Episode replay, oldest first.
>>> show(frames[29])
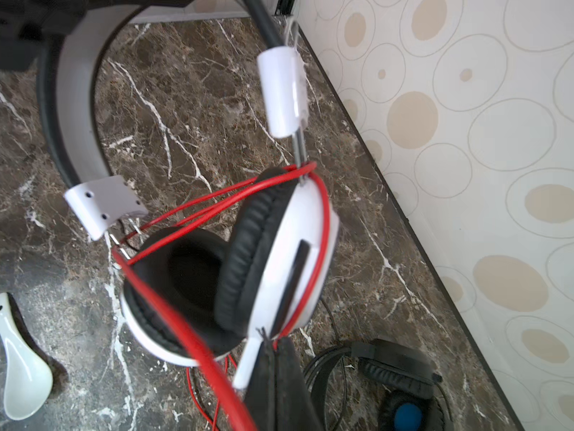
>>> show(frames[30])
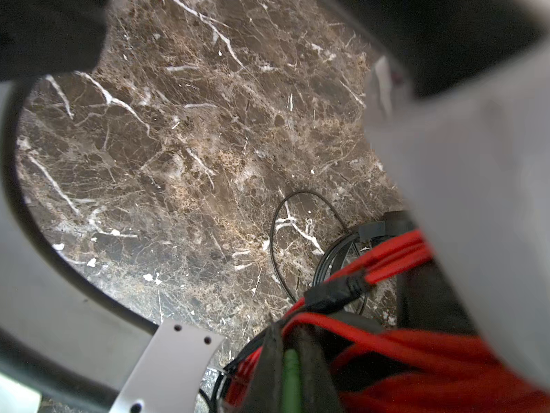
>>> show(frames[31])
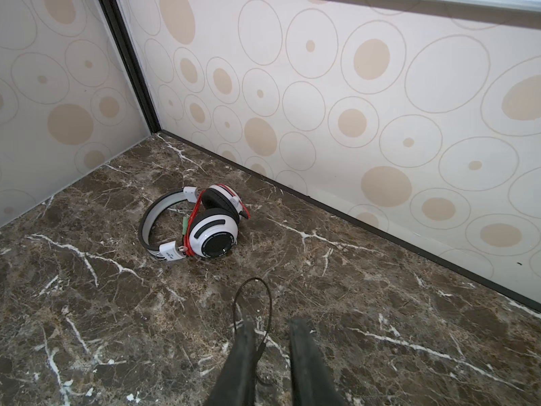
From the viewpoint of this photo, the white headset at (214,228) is 43 cm away.
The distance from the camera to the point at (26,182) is 59 cm.
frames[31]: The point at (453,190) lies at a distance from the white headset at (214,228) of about 46 cm.
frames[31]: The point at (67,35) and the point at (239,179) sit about 52 cm from each other.
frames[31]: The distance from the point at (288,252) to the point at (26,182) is 69 cm.
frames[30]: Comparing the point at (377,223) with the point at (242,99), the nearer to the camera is the point at (377,223).
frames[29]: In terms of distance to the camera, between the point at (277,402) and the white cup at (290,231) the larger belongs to the white cup at (290,231).
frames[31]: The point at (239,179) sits 65 cm from the camera.
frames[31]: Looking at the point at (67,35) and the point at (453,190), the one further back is the point at (67,35).
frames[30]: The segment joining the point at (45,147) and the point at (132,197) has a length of 11 cm.
